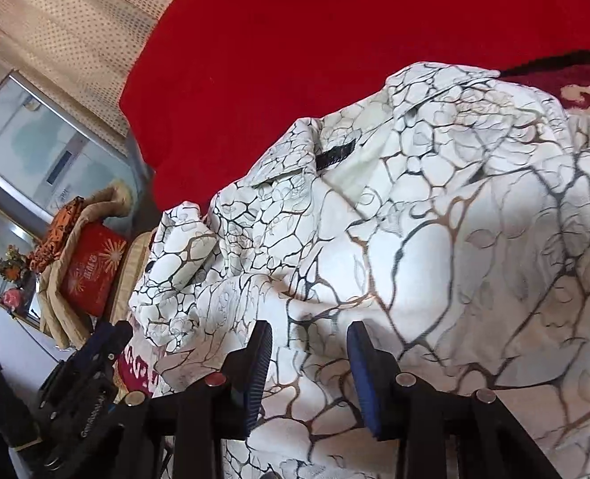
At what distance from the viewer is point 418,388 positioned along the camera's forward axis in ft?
0.219

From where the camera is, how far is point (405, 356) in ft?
0.347

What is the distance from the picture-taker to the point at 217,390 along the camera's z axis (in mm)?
71

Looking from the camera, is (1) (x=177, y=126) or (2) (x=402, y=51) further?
(1) (x=177, y=126)

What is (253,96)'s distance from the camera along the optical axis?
0.432 m

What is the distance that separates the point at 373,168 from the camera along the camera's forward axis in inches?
8.49

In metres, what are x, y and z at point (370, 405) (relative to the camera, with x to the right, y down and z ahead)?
(0.022, 0.050, 0.069)

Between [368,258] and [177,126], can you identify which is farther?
[177,126]

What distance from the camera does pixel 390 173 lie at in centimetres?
18.4

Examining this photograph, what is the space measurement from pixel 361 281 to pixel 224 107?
0.477 metres

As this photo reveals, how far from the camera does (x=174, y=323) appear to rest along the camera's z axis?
0.974ft

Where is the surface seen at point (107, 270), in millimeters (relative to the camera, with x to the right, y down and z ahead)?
(-612, 93, 740)

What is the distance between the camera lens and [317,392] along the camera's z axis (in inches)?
4.82

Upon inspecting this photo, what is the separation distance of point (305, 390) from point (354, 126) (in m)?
0.279

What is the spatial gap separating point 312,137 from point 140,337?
45.8 centimetres

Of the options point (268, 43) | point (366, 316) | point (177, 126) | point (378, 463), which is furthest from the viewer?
point (177, 126)

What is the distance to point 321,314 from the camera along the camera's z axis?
14.4cm

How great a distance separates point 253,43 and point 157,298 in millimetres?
435

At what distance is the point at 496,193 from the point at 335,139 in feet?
0.817

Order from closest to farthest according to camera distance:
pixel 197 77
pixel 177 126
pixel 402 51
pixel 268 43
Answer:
1. pixel 402 51
2. pixel 268 43
3. pixel 197 77
4. pixel 177 126

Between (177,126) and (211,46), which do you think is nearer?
(211,46)

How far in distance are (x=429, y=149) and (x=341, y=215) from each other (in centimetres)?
7.7

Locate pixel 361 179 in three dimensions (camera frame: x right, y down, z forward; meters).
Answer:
(0.055, -0.050, 0.220)
